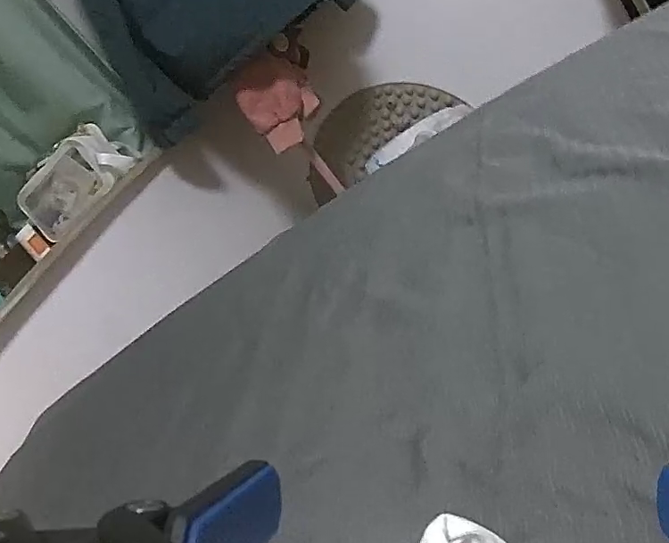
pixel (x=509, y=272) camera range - 1.1 feet
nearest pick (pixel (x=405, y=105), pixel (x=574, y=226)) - Pixel (x=574, y=226)
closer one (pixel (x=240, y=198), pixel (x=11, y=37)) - Pixel (x=11, y=37)
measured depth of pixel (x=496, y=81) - 5.5 feet
